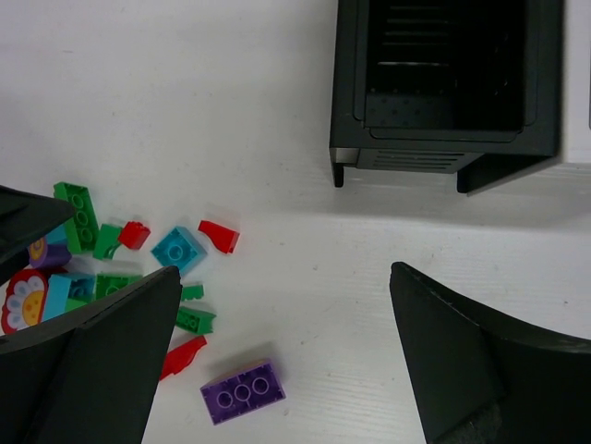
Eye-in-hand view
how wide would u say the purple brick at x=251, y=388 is 3.2 centimeters
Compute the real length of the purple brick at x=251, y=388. 6.1 centimeters
